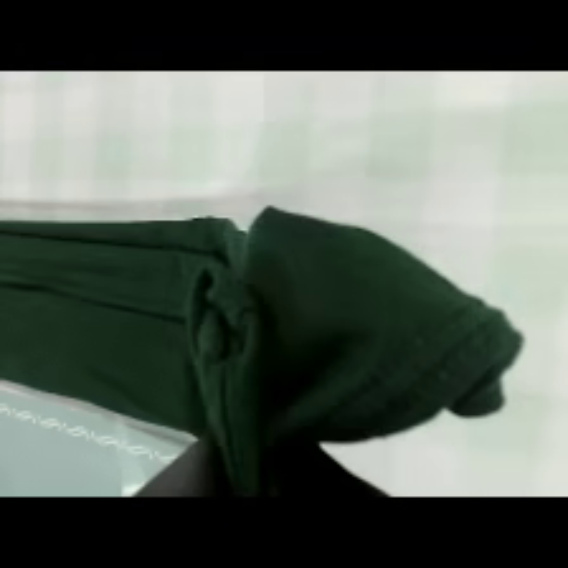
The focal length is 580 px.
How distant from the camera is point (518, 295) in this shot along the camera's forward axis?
32.8cm

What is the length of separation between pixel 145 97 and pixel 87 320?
0.610 ft

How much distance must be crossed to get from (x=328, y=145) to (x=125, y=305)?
0.665 ft

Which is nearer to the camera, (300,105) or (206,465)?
(206,465)

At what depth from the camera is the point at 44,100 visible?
20.43 inches

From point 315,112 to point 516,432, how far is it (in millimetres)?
235

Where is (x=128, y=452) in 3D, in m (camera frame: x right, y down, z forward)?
(-0.097, 0.112, 0.478)

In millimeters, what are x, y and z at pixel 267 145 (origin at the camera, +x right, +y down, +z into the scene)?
(15, -119, 406)

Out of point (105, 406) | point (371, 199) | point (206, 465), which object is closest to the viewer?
point (206, 465)

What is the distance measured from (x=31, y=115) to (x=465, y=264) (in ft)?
1.32

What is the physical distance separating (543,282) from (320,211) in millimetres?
142

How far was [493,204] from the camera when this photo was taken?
0.33 meters

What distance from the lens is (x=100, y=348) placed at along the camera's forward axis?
18.95 inches

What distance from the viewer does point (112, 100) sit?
0.48 m

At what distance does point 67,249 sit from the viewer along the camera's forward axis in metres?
0.50

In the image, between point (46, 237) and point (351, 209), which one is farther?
point (46, 237)

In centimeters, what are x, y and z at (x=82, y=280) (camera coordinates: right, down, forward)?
(-13.7, -3.0, 48.8)

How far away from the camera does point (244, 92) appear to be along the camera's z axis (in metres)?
0.41

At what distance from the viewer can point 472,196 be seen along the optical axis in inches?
13.31

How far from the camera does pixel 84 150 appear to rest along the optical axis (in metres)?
0.50

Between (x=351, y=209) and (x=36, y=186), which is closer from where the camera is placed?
(x=351, y=209)

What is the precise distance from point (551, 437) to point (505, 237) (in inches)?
4.50

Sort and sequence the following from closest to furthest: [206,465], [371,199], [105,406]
1. [206,465]
2. [371,199]
3. [105,406]
